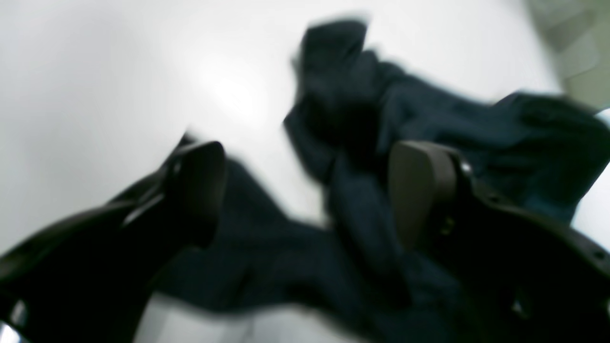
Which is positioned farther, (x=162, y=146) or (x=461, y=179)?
(x=162, y=146)

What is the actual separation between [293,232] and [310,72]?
0.145m

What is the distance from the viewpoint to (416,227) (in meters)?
0.080

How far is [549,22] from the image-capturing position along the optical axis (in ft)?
2.251

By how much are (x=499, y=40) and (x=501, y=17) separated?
7.6 centimetres

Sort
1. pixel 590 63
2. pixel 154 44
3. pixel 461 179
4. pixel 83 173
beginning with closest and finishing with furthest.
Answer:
pixel 461 179, pixel 83 173, pixel 154 44, pixel 590 63

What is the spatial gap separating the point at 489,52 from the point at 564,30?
0.412 metres

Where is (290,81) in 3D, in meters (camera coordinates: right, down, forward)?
(-0.018, -0.086, 0.241)

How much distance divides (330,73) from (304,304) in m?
0.195

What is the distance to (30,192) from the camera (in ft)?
0.462

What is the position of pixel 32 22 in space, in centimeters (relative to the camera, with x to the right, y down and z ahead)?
(-17.4, -9.5, 15.7)

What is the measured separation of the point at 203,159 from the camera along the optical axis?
83mm

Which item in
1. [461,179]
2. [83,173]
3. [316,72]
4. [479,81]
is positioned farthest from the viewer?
[479,81]

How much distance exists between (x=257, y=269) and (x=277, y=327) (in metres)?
0.045

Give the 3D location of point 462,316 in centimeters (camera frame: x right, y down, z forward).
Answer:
(14.7, 13.7, 24.8)

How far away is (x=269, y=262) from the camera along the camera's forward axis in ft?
0.638

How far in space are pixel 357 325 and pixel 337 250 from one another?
6.3cm

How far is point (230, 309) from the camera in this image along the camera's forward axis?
0.575 ft

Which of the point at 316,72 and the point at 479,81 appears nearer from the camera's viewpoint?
the point at 316,72

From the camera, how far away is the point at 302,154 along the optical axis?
0.755 feet

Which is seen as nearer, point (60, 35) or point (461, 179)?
point (461, 179)

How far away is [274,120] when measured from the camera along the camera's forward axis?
22.5 centimetres

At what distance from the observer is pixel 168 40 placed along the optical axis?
0.195m
